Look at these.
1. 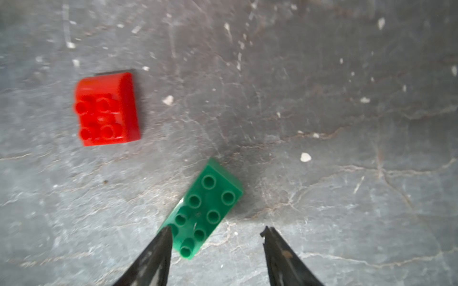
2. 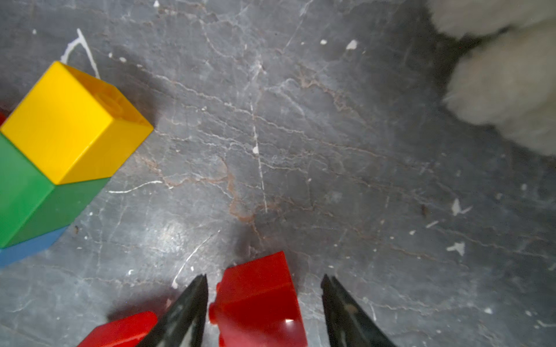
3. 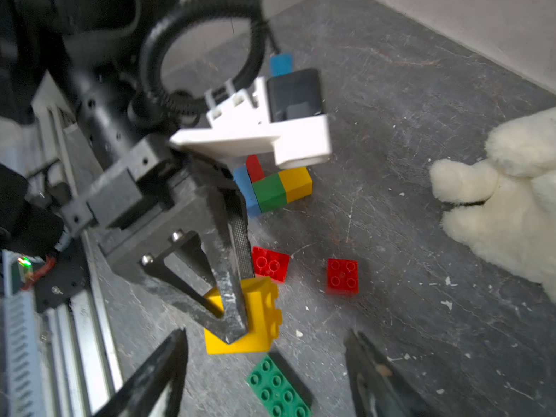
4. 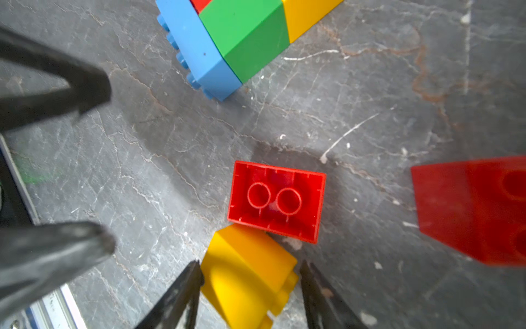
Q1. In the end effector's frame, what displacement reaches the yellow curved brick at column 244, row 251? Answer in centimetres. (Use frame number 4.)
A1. Left: 0.5 cm, up: 0.9 cm, forward: 0.3 cm

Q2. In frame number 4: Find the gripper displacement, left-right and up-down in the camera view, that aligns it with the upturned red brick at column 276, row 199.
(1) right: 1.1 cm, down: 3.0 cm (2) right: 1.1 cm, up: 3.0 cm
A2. 2

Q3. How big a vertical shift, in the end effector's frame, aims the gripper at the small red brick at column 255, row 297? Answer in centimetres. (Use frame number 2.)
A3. Down: 0.2 cm

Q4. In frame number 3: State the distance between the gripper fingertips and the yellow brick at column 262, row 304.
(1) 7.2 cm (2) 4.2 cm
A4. 2

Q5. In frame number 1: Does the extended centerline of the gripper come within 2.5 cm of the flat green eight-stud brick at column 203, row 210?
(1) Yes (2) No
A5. 1

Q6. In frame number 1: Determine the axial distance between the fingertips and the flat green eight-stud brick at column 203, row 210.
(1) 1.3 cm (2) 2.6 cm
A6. 1

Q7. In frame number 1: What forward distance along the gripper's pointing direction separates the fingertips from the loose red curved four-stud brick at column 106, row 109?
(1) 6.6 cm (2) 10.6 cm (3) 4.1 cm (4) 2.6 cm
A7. 3

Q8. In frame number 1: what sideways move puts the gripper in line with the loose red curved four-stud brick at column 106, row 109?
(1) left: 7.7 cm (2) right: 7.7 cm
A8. 1

